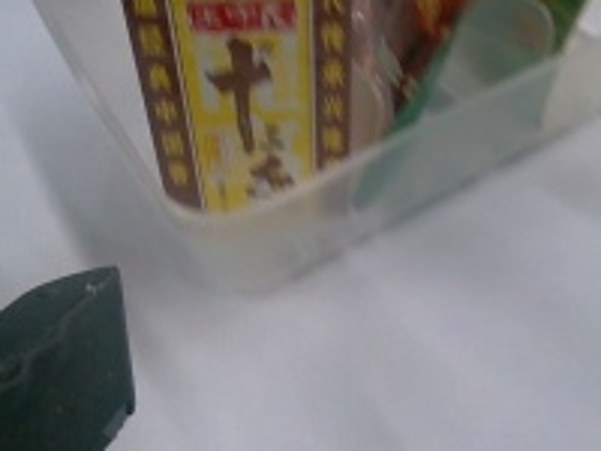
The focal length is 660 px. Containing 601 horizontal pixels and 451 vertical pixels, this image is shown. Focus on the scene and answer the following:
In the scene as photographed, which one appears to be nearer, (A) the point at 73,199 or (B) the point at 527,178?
(B) the point at 527,178

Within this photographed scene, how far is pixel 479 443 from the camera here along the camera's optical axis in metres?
0.186

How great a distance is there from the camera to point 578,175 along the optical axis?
0.812 ft

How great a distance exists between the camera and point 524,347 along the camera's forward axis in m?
0.204

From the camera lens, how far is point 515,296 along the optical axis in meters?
0.217

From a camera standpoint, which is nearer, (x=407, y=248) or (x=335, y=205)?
(x=335, y=205)

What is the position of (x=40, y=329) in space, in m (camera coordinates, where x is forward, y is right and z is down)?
(0.076, -0.029, 0.012)

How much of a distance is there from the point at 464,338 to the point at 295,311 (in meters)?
0.058

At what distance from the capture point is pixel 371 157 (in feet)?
0.658

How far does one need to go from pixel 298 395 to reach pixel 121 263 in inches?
3.50

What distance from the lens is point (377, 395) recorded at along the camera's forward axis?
201 mm

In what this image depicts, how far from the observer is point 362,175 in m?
0.205

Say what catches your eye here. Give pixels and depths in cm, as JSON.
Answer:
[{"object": "bin", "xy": [235, 248], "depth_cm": 20.5}, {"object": "box", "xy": [235, 43], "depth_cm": 18.4}]

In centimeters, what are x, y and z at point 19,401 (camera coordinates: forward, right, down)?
(6.9, -2.8, 1.8)

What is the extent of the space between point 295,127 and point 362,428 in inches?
3.68

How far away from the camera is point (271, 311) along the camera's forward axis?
0.227m

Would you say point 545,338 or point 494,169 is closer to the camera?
point 545,338
